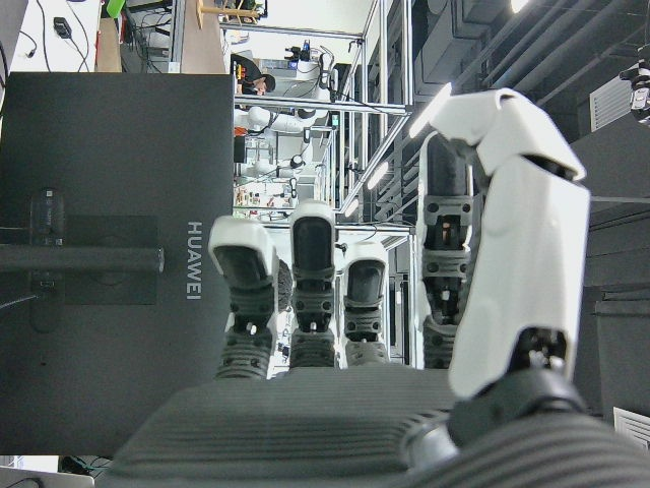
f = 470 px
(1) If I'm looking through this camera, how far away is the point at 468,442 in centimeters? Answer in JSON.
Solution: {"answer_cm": 8.2}
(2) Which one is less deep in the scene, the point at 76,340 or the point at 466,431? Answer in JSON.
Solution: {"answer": "point at 466,431"}
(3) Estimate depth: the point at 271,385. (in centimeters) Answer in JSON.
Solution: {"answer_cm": 15.2}
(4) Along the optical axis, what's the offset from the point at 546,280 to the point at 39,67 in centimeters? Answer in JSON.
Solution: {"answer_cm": 84.1}
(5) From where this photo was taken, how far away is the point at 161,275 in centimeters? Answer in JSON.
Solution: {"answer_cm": 63.4}
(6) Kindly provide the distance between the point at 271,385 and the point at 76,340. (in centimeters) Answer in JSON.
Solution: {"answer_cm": 56.8}
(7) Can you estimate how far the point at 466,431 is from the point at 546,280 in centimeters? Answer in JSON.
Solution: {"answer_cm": 3.2}
